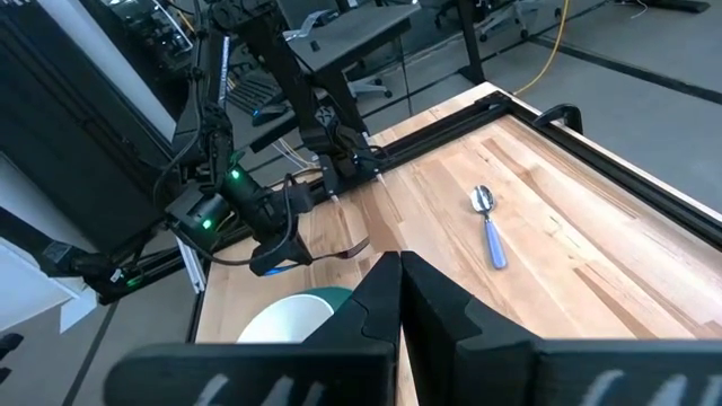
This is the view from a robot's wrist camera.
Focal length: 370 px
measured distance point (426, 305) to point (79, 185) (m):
3.25
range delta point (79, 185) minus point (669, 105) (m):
0.58
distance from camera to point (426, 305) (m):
0.07
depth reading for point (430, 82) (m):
3.34
